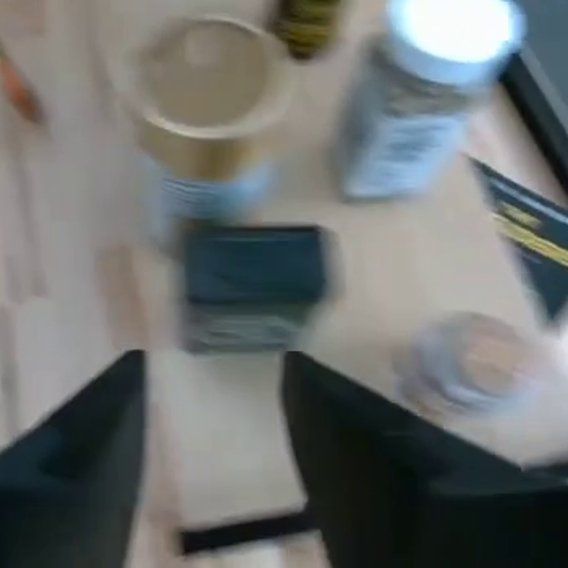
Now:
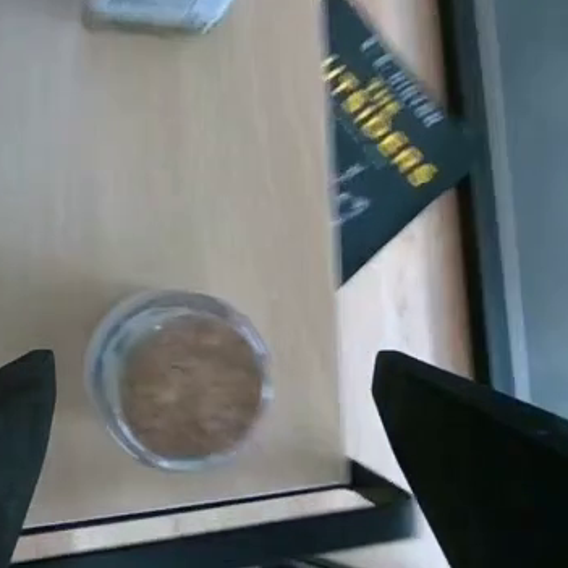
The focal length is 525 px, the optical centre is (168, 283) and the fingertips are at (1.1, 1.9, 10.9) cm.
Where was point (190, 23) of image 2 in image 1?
[395, 194]
